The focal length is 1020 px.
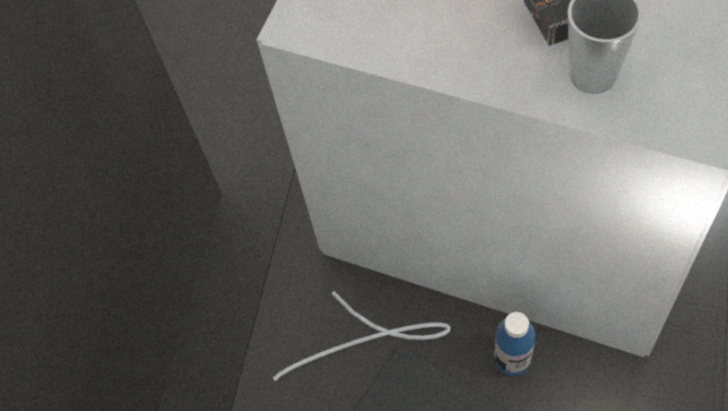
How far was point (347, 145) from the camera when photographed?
1186mm

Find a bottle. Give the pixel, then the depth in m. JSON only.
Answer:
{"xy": [514, 344], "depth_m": 1.315}

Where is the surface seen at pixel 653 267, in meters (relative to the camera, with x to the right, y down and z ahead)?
(0.330, 0.071, 1.164)

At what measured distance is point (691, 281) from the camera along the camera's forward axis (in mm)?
1447

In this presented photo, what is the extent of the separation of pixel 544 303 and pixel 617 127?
44.3cm

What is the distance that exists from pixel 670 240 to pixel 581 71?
24.4cm

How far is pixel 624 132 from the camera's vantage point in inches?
38.30

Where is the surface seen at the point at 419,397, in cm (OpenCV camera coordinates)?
(7.5, 26.2, 139.3)

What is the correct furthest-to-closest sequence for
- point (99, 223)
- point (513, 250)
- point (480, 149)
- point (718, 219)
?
point (99, 223), point (718, 219), point (513, 250), point (480, 149)

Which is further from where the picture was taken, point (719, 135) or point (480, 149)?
point (480, 149)

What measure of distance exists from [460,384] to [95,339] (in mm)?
719

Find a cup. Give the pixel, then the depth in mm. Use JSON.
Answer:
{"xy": [601, 22], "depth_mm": 972}

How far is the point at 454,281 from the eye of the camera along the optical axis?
56.00 inches

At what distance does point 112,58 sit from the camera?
1.700 m

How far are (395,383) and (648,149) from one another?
578 mm

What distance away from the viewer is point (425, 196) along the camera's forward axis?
1226mm

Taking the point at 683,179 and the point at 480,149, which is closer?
the point at 683,179

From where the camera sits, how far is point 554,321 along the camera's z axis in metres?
1.413

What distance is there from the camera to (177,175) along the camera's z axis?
2.077 meters
